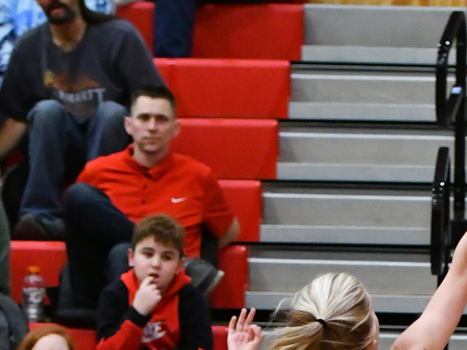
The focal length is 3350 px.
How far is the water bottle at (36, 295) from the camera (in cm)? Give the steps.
Edge pixels: (34, 265), (34, 324)
Physical size ≈ 23.6 cm
Apparent size = 324 − 265 = 59 px
Distance = focal length × physical size ÷ apparent size = 3350 × 23.6 ÷ 59 = 1340.0 cm
